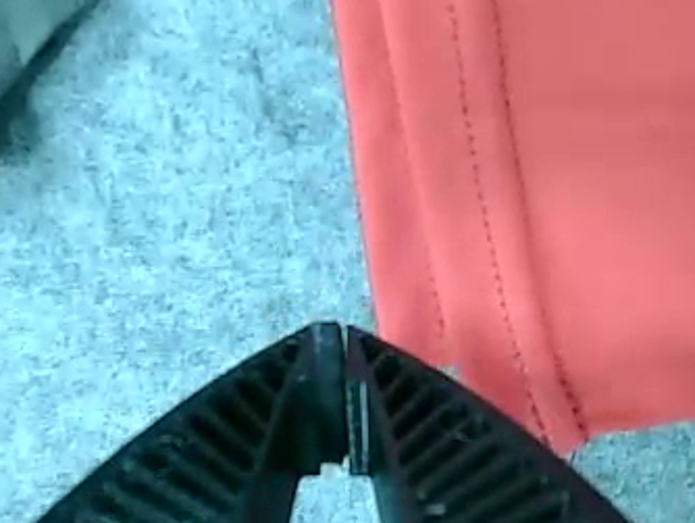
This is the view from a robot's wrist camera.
pixel (608, 194) vs pixel (350, 519), which is further away pixel (350, 519)
Compute the norm of the vector from pixel (350, 519) to pixel (28, 438). Measure in m. about 0.065 m
How far off is pixel (144, 386) from whoever took this picture? Measure in m. about 0.183 m
What distance is pixel (207, 173) from the camera at? Measure in m. about 0.168 m
Range to pixel (248, 248)? Measure in m. about 0.173 m
If I'm looking through this camera, how far away is pixel (550, 390)? Measure in m. about 0.174 m
For this image, determine the depth of pixel (28, 438). Measure in m. about 0.188 m
